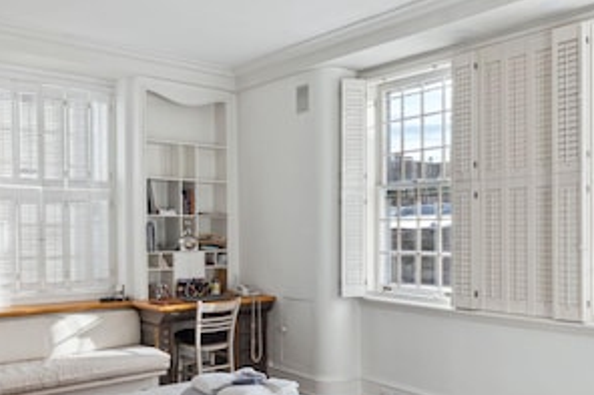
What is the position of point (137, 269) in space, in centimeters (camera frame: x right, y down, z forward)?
(-126, 58, 559)

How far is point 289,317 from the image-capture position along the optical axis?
5700mm

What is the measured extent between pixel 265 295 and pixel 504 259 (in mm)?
2230

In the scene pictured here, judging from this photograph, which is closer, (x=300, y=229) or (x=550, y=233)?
(x=550, y=233)

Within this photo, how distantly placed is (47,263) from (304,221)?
2.00 metres

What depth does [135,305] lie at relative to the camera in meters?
5.33

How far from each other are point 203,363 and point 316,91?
227 cm

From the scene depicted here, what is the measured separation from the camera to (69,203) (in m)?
5.55

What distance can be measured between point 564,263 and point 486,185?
0.76 m

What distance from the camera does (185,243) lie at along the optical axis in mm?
5885

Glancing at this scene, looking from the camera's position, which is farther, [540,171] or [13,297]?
[13,297]

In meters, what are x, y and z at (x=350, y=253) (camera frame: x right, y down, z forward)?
(0.42, 0.44, 5.34)

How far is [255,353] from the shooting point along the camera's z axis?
5783mm

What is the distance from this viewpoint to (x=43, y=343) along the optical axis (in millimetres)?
4987

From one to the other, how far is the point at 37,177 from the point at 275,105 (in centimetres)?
195

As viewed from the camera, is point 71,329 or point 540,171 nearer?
point 540,171

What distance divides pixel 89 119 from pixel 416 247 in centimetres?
281

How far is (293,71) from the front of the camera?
557cm

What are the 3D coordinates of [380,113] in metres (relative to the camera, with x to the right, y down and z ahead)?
(0.67, -0.67, 5.44)

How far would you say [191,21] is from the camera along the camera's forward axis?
478cm

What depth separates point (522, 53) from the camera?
164 inches
